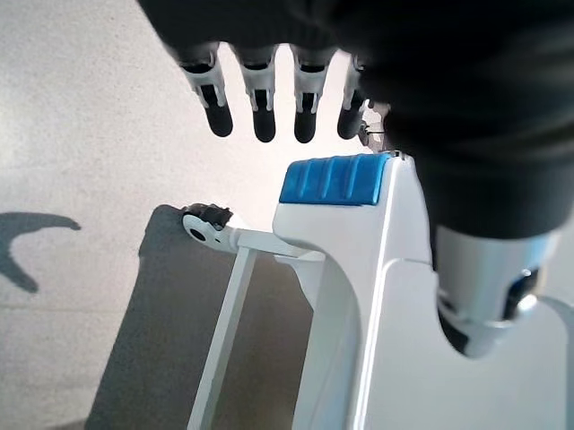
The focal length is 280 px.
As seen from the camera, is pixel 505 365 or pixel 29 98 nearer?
pixel 505 365

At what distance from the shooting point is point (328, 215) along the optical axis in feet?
0.842

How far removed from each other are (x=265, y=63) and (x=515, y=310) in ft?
0.477

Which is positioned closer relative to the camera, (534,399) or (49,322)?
(534,399)

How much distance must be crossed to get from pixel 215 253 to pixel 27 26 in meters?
0.493

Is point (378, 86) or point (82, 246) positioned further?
point (82, 246)

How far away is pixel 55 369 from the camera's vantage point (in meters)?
0.438

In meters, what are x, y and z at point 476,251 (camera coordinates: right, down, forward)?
(0.041, 0.004, 0.063)

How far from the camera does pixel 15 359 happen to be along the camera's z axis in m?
0.406

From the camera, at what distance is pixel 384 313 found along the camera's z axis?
0.210 metres

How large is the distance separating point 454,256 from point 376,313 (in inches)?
6.12

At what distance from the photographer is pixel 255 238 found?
20.42 inches

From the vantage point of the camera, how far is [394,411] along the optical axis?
188 millimetres

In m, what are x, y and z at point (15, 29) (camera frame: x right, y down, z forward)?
(-0.415, -0.304, 0.405)

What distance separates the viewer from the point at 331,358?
0.252 meters

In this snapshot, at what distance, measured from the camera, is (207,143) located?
65.7 centimetres

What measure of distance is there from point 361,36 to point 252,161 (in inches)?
29.24
